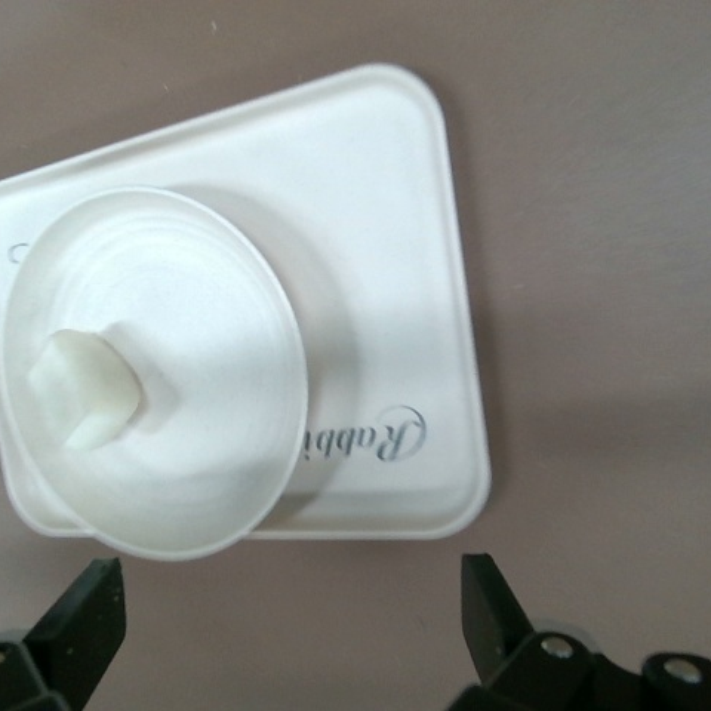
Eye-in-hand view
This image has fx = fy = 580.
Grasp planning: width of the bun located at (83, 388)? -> 5.2 cm.
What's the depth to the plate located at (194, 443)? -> 32.7 cm.
